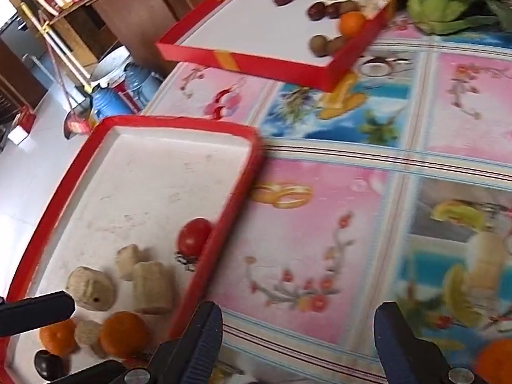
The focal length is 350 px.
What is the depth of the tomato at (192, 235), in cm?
24.7
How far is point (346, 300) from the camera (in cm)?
21.2
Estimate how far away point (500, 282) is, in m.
0.186
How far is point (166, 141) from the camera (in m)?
0.325
